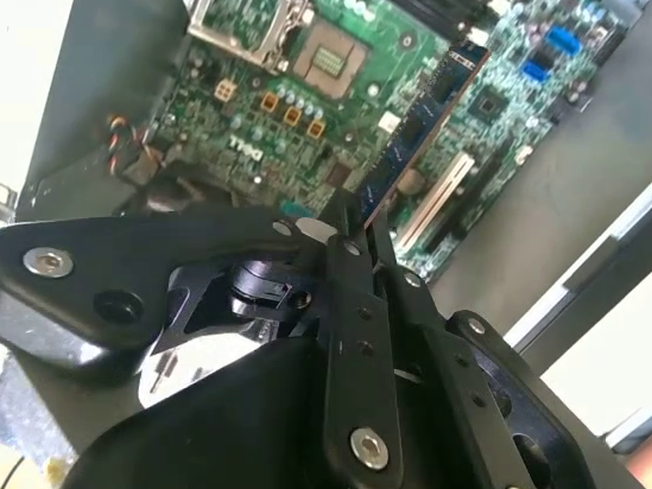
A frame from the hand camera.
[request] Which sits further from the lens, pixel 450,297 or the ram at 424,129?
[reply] Farther: pixel 450,297
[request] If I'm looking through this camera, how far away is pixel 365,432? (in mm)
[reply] It's roughly 65 millimeters from the lens.
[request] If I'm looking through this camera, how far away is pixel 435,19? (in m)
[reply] 0.29 meters.
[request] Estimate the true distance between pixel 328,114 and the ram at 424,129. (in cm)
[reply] Just about 20 centimeters.
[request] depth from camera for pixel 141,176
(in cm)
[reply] Estimated at 30 centimeters.
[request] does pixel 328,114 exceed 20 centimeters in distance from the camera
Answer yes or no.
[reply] yes
